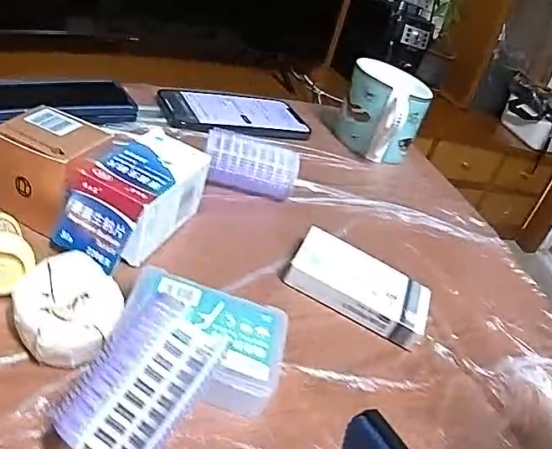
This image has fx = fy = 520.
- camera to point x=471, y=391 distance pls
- Around 12 in.
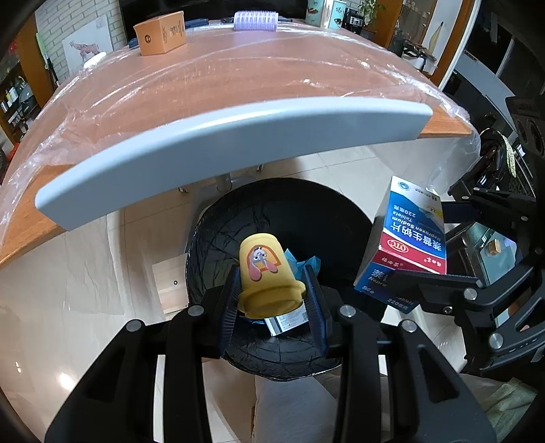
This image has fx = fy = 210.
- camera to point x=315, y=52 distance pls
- Around 7 in.
